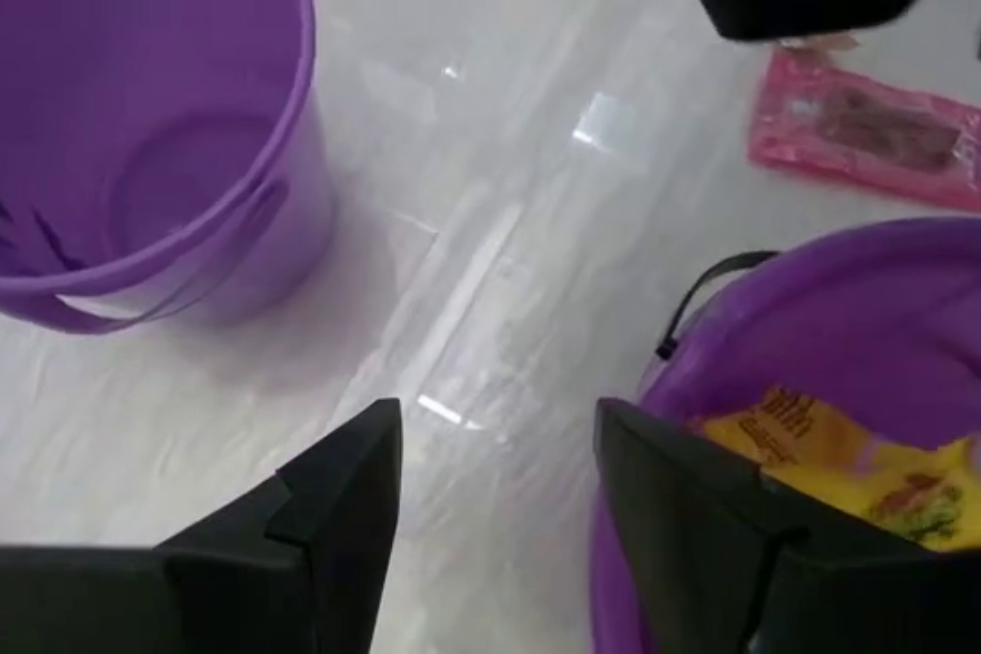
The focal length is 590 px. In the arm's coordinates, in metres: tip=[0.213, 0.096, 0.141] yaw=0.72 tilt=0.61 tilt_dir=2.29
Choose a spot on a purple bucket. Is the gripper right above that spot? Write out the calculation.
Purple bucket: pixel (93, 160)
Going straight down, the gripper lands at: (471, 468)
Error right in the image ~ -0.167 m
Error up in the image ~ 0.132 m
Image right, in the arm's axes = (cos(yaw), sin(yaw)) = (cos(0.72), sin(0.72)) = (0.752, 0.659)
Image up, in the arm's axes = (-sin(yaw), cos(yaw)) = (-0.659, 0.752)
Move = error right * image right + error up * image up = -0.167 * (0.752, 0.659) + 0.132 * (-0.659, 0.752) = (-0.213, -0.011) m
Target = tip + move = (0.213, 0.096) + (-0.213, -0.011) = (0.000, 0.085) m
Distance to move = sqrt((-0.213)**2 + (-0.011)**2) = 0.213 m
Lined up (within 0.02 m)? 0.213 >= 0.02, so no
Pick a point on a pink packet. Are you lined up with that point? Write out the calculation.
Pink packet: pixel (845, 128)
Going straight down, the gripper lands at: (471, 468)
Error right in the image ~ 0.179 m
Error up in the image ~ 0.157 m
Image right, in the arm's axes = (cos(yaw), sin(yaw)) = (cos(0.72), sin(0.72)) = (0.752, 0.659)
Image up, in the arm's axes = (-sin(yaw), cos(yaw)) = (-0.659, 0.752)
Move = error right * image right + error up * image up = 0.179 * (0.752, 0.659) + 0.157 * (-0.659, 0.752) = (0.031, 0.236) m
Target = tip + move = (0.213, 0.096) + (0.031, 0.236) = (0.244, 0.332) m
Distance to move = sqrt(0.031**2 + 0.236**2) = 0.238 m
Lined up (within 0.02 m)? 0.238 >= 0.02, so no
